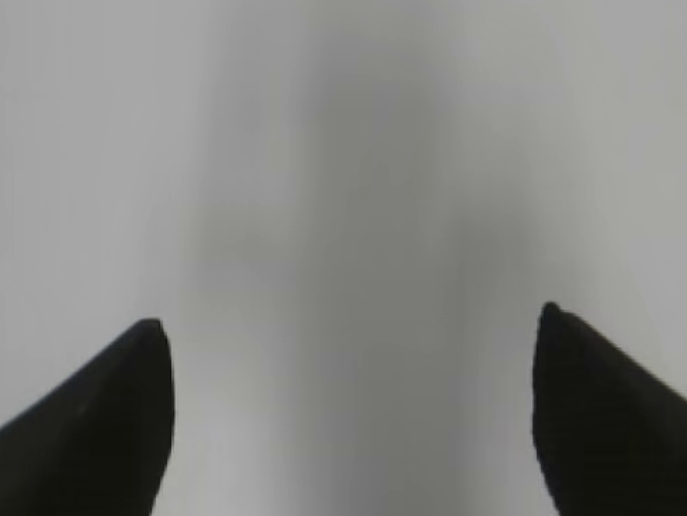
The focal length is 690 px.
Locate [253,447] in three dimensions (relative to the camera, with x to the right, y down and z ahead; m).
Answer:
(-0.029, 0.061, 0.228)

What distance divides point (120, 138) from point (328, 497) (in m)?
0.138

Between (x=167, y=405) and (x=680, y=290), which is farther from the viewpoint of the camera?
(x=680, y=290)

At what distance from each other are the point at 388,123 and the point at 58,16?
12.1 cm

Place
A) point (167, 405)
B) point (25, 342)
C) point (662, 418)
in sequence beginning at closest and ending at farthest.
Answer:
1. point (662, 418)
2. point (167, 405)
3. point (25, 342)

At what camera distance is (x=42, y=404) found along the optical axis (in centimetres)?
9.1

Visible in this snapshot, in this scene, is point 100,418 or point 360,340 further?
point 360,340

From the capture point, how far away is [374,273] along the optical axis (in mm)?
237

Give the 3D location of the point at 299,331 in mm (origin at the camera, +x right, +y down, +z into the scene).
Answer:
(-15, 24, 233)

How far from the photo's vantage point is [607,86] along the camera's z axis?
0.252 meters

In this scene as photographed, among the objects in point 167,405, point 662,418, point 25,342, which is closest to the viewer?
point 662,418

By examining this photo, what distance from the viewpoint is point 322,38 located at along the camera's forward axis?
247mm

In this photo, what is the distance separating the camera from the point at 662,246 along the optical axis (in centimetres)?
24.6

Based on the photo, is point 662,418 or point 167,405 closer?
point 662,418

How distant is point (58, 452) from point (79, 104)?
0.183 metres

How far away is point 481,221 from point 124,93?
132 mm

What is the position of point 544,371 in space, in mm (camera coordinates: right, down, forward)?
(34, 19, 117)

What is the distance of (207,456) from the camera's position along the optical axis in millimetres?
227

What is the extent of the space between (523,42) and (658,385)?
0.186 m

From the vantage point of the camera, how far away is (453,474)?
23.1 centimetres

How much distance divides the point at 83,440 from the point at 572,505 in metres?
0.071

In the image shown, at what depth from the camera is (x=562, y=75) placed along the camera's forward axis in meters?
0.251

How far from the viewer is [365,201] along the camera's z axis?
240 millimetres
